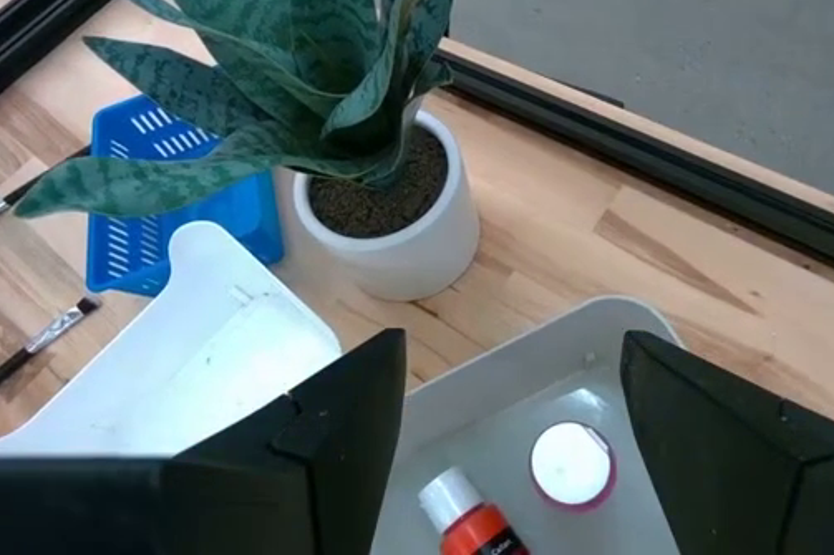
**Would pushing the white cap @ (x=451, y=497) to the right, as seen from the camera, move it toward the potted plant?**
no

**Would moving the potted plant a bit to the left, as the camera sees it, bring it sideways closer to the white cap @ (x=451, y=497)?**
no

